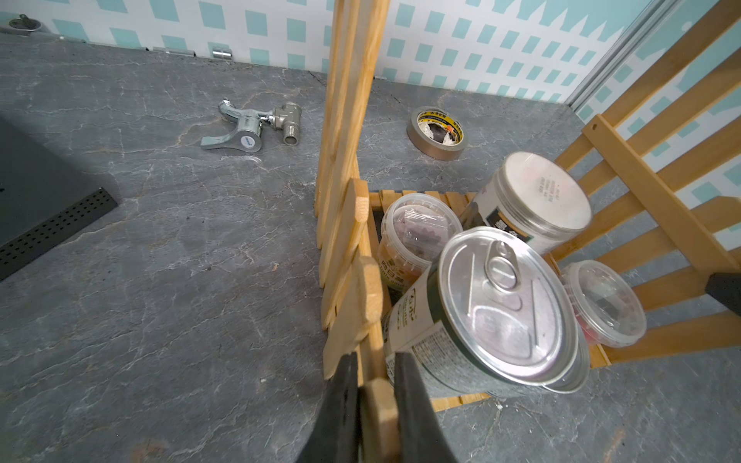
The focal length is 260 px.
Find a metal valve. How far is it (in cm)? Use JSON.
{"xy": [243, 139], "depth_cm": 29.8}
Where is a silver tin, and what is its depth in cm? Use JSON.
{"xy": [484, 322], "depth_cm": 11.6}
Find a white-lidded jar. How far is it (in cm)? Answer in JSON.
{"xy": [531, 201], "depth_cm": 20.7}
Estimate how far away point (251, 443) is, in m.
0.18
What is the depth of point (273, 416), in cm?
19.0
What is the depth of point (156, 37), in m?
0.38
